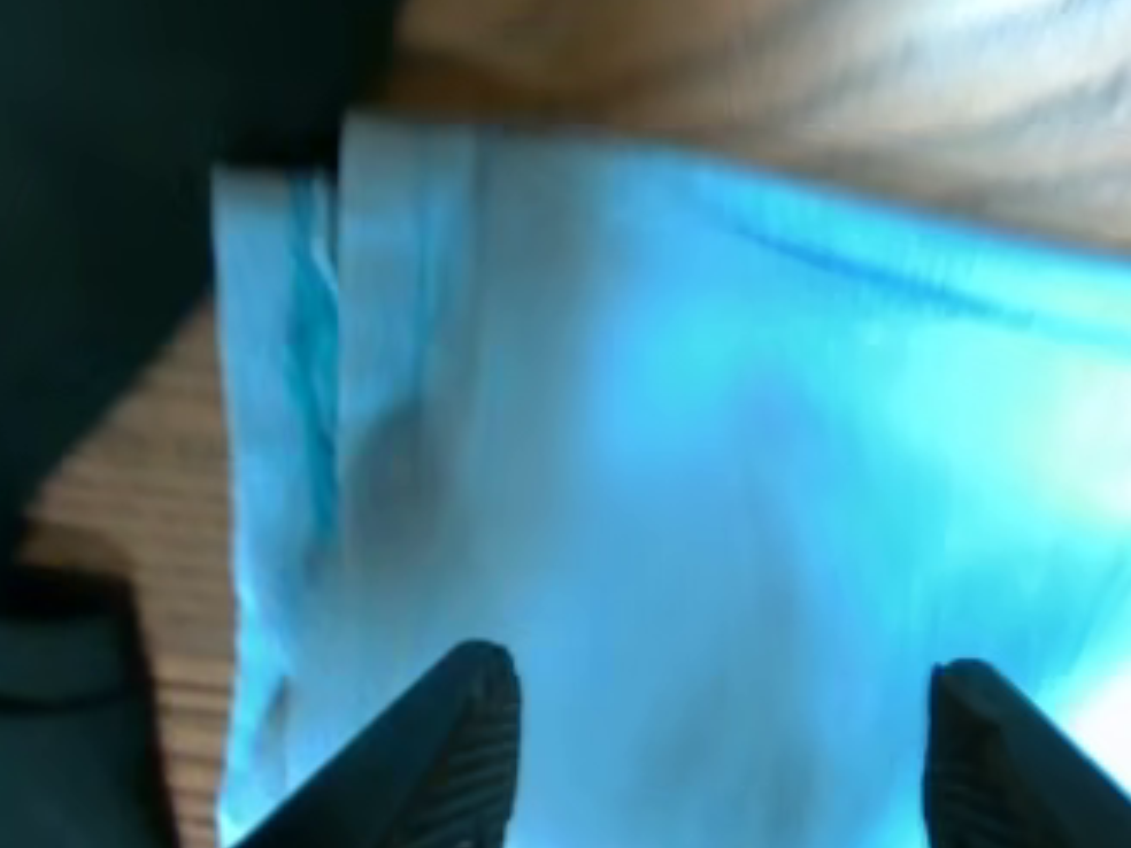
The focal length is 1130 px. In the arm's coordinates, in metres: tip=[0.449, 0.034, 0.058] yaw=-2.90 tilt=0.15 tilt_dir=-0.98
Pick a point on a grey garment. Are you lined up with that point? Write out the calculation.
Grey garment: at (749, 439)
Going straight down, the gripper lands at: (739, 444)
Error right in the image ≈ 0.001 m
Error up in the image ≈ 0.000 m
Image right, in the arm's axes = (cos(yaw), sin(yaw)) = (cos(-2.90), sin(-2.90)) = (-0.971, -0.239)
Image up, in the arm's axes = (-sin(yaw), cos(yaw)) = (0.239, -0.971)
Move = error right × image right + error up × image up = 0.001 × (-0.971, -0.239) + 0.000 × (0.239, -0.971) = (-0.001, 0.000) m
New position = tip + move = (0.449, 0.034) + (-0.001, 0.000) = (0.448, 0.034) m
Distance to move = √((-0.001)² + 0.000²) = 0.001 m
Lined up (within 0.02 m)? 0.001 < 0.02, so yes
